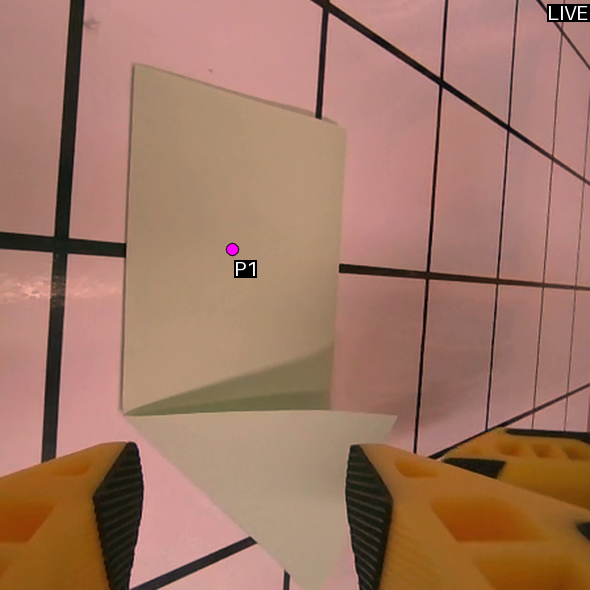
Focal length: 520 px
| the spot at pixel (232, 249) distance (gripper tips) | 89 millimetres. |
